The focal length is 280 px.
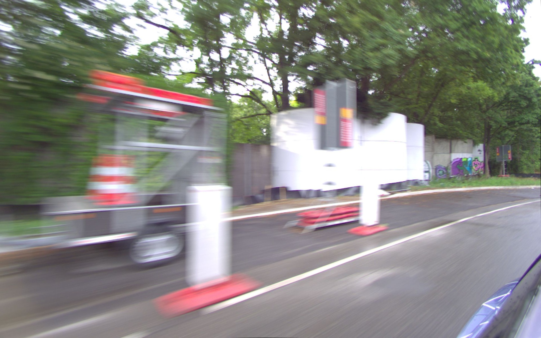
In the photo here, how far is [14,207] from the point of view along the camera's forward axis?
773cm

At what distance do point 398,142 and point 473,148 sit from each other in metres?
26.7

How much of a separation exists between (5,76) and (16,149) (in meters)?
2.12

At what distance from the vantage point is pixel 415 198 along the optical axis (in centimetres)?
1244

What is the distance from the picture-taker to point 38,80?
7750 millimetres

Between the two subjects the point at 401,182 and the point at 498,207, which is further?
the point at 401,182

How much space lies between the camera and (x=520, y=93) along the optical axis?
2457 cm

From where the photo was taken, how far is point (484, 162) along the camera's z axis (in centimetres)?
3532

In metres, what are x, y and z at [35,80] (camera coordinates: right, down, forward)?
(-6.35, -2.25, 7.68)

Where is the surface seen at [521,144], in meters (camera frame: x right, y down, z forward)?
(31.39, -2.52, 34.43)

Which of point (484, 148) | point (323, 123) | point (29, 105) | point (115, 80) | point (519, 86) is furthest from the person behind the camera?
point (484, 148)

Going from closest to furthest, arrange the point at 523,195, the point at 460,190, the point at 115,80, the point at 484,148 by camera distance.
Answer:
the point at 115,80 < the point at 523,195 < the point at 460,190 < the point at 484,148

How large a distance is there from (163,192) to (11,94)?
5.77 m

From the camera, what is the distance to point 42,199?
8.42 metres

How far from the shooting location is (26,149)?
8018 mm

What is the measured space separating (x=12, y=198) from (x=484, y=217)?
13.6m

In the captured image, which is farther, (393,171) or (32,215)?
(393,171)

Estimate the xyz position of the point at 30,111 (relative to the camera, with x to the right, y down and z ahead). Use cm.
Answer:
(-668, -149, 791)

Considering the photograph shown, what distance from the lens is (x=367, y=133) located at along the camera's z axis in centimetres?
1493

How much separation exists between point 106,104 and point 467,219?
30.3ft

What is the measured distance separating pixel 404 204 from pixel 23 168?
1252 cm

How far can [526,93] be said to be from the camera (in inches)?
979
